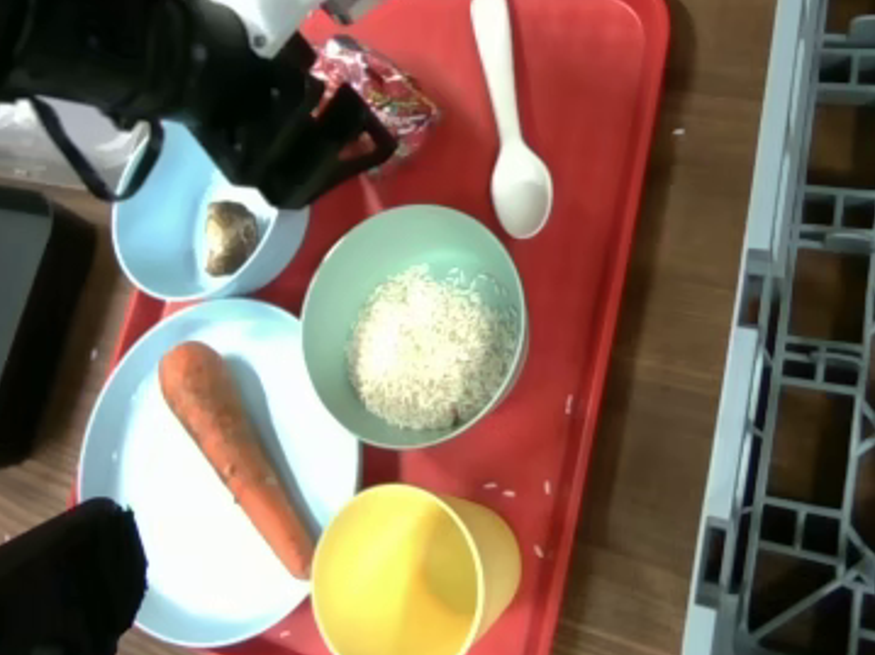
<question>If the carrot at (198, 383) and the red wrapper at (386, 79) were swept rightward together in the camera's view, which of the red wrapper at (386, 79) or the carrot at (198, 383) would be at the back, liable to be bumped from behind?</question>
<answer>The carrot.</answer>
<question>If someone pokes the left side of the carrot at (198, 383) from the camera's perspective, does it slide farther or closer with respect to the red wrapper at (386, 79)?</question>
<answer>Closer.</answer>
